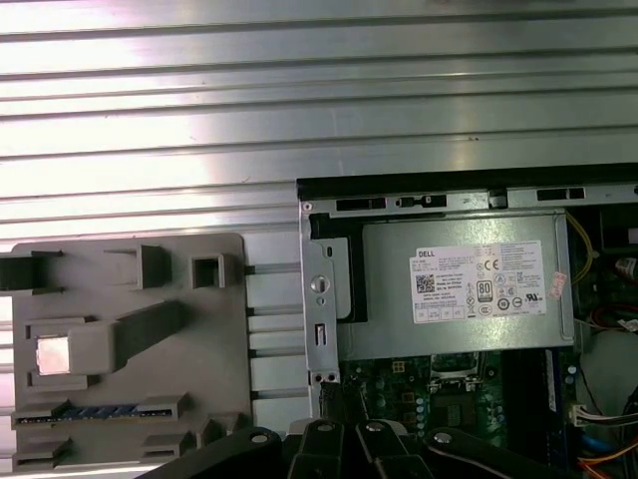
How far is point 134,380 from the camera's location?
36.8cm

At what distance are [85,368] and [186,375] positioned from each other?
0.149m

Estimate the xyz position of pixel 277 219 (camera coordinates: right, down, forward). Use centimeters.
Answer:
(-4.1, -2.5, 38.4)

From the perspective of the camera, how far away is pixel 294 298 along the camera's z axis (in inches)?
14.99

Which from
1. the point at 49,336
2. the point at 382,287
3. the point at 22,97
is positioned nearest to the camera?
the point at 382,287

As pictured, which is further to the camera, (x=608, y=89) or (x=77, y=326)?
(x=608, y=89)

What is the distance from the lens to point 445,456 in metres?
0.097

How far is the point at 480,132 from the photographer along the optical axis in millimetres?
392

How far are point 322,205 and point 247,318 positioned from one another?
7.90 inches

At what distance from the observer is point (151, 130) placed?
0.385 metres

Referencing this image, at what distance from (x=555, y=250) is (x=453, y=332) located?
0.251ft

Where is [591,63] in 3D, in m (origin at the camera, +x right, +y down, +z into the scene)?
(0.277, -0.184, 0.396)

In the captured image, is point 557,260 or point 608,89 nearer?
point 557,260

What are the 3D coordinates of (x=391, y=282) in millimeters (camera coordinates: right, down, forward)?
(41, 22, 223)

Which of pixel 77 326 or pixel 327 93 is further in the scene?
pixel 327 93

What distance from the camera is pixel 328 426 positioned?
0.113 metres

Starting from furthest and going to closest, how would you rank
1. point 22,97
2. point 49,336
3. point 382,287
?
1. point 22,97
2. point 49,336
3. point 382,287

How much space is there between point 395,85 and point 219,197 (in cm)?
20.6

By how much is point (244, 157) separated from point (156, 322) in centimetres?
17.4

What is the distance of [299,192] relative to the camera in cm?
21.1

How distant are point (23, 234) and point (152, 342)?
0.192 meters

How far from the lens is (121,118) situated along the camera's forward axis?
385 mm

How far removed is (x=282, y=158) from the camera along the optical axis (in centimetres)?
38.6
